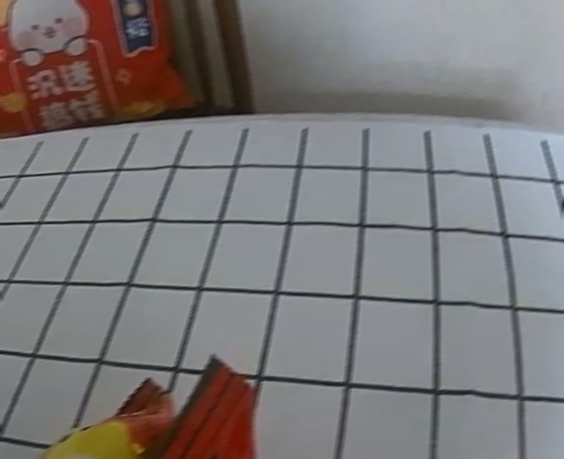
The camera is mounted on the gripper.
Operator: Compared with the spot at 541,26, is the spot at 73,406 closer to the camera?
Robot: Yes
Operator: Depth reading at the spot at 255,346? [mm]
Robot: 260 mm
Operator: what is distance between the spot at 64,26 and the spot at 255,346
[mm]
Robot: 741 mm
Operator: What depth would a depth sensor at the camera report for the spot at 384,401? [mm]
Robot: 234 mm
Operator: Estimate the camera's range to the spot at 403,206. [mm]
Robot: 314 mm
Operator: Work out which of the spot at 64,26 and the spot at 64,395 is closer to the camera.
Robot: The spot at 64,395
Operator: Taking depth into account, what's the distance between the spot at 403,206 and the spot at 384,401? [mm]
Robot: 117 mm
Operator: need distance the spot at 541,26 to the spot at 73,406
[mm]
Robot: 970 mm
